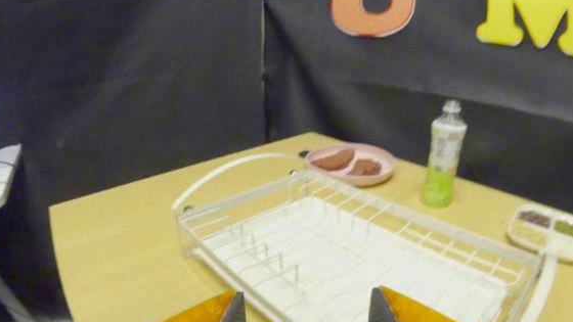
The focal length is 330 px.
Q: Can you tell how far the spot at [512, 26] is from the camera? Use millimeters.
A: 552 mm
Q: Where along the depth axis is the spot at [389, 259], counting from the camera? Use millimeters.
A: 399 mm
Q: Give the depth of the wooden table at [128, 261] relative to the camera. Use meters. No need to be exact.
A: 0.41 m
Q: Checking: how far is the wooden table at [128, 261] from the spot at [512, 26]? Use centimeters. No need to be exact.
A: 90 cm
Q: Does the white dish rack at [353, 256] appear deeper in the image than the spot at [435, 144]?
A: no
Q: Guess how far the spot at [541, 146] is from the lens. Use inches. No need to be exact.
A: 22 in
